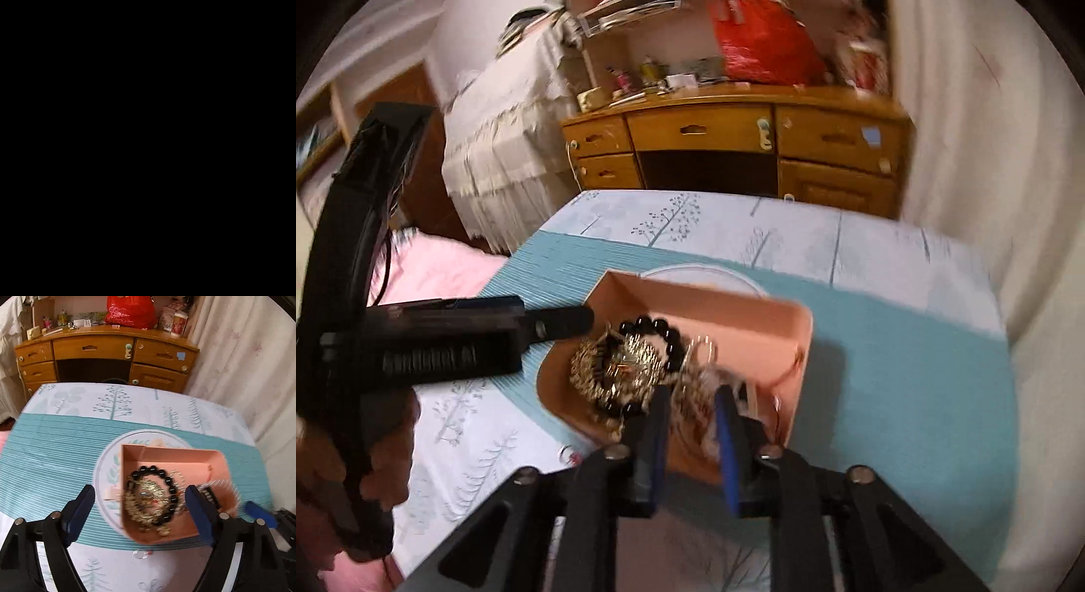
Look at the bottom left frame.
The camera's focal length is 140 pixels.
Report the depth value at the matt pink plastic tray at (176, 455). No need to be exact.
23 cm

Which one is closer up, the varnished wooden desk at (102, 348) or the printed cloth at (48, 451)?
the printed cloth

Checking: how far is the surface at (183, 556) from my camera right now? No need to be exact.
16 cm

